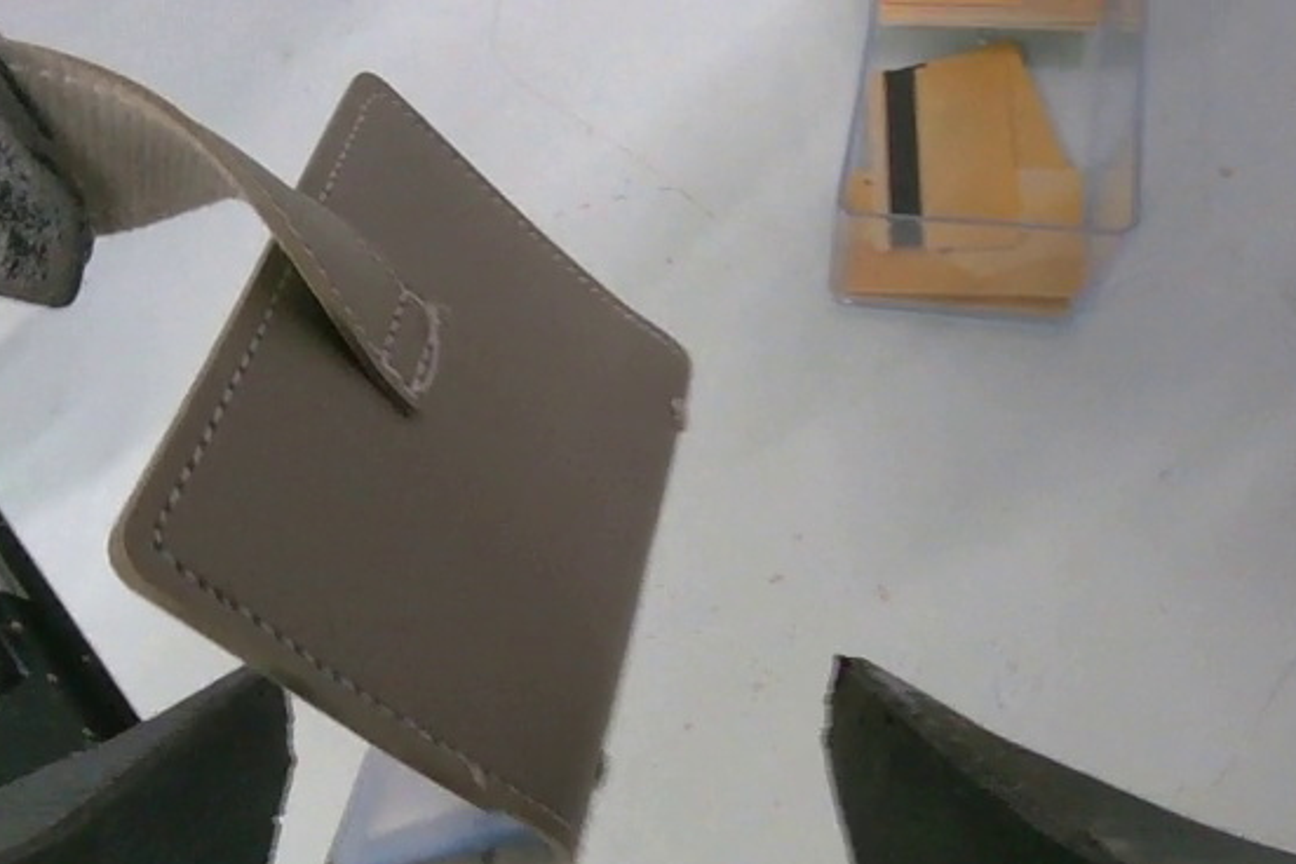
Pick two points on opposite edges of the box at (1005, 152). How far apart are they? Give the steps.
Real span ≈ 10.9 cm
Edge pixels: (848, 143), (1139, 161)
Span in pixels = √((1139 - 848)² + (161 - 143)²) = 292 px
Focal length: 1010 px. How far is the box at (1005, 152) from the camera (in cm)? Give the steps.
Depth = focal length × real span / span in pixels = 1010 × 10.9 / 292 = 37.7 cm
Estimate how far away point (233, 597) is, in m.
0.103
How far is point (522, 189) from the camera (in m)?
0.440
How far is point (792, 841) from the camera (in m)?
0.343
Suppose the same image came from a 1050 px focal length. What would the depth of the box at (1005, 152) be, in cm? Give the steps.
Depth = focal length × real span / span in pixels = 1050 × 10.9 / 292 = 39.2 cm
